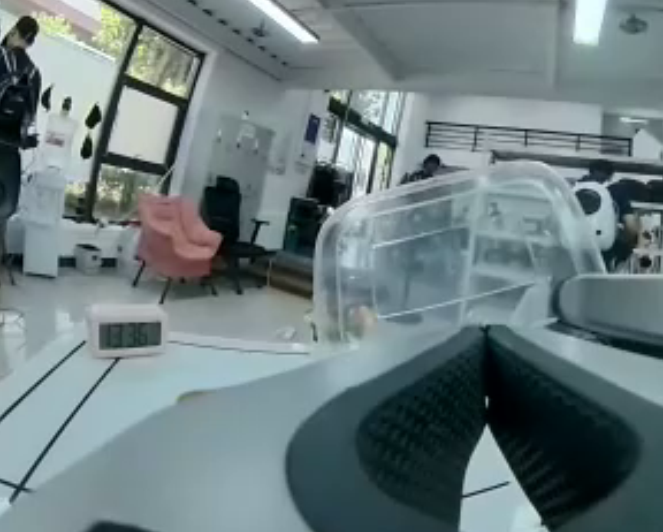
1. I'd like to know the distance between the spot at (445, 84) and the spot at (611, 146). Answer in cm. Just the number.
199
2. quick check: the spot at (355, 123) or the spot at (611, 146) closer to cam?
spot at (611, 146)
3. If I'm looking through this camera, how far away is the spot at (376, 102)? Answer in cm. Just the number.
422
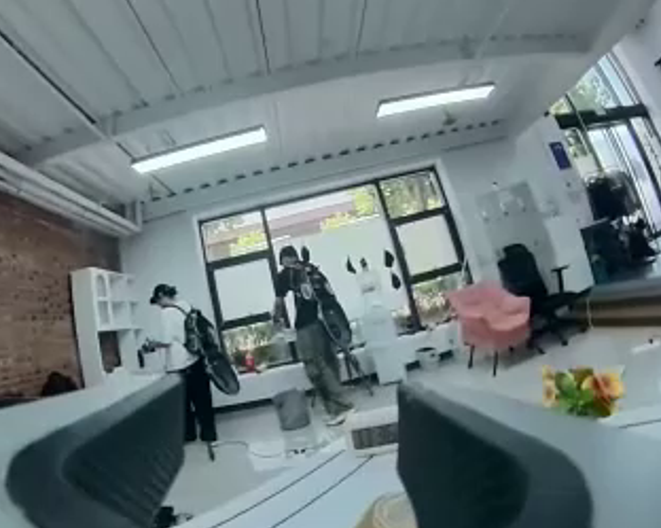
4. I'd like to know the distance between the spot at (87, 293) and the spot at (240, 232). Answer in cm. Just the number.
188
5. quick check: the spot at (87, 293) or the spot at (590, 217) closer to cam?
spot at (87, 293)
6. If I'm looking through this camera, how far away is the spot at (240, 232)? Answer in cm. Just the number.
384
